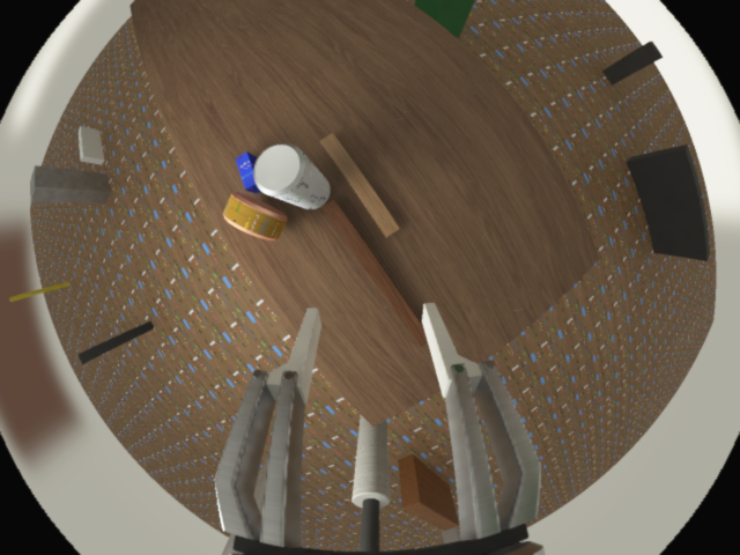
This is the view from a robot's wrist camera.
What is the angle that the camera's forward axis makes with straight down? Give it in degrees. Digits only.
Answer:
9
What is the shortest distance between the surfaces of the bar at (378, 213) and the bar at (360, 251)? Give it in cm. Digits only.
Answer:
3
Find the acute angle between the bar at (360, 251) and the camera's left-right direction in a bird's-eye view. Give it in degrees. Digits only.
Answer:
55
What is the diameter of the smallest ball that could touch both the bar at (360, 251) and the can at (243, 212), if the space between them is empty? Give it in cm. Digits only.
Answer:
5
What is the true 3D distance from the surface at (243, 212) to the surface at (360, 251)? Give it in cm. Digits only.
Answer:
16
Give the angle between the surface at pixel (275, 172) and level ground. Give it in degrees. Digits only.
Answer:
0
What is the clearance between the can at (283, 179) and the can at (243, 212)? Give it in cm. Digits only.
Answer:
2
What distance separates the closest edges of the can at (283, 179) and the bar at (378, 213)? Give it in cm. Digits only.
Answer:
2
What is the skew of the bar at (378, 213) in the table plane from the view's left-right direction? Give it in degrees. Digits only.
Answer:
56
